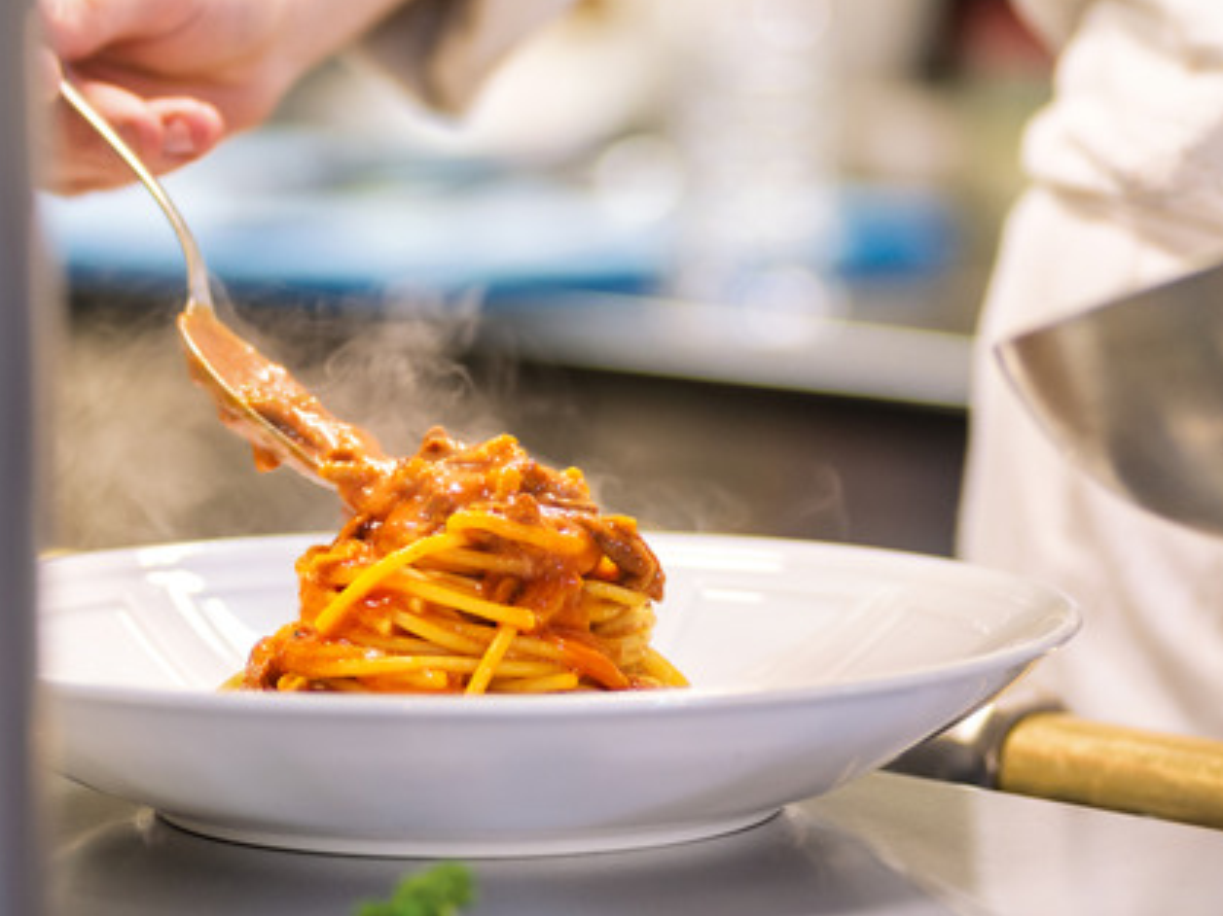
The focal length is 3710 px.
<question>Is the spaghetti less than 50 cm from the camera?</question>
<answer>No</answer>
<question>Is the white plate less than 40 cm from the camera?</question>
<answer>No</answer>
<question>Is the spot at (x=1131, y=226) less than 70 cm from the camera?</question>
<answer>No</answer>
<question>Is the spot at (x=1201, y=412) less than 140 cm from the camera?</question>
<answer>Yes</answer>
